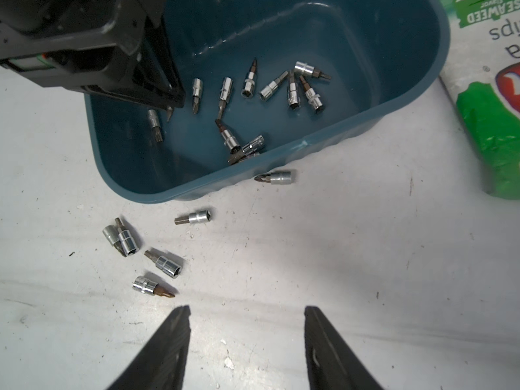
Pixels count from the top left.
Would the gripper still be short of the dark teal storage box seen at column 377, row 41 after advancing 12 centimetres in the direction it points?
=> yes
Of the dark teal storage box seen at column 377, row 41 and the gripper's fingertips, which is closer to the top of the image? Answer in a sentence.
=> The dark teal storage box seen at column 377, row 41 is closer to the top edge than the gripper's fingertips.
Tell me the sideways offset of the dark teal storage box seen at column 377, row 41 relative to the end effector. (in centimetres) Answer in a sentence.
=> With respect to the gripper tips, the lateral displacement of the dark teal storage box seen at column 377, row 41 is 10.9 centimetres to the right.
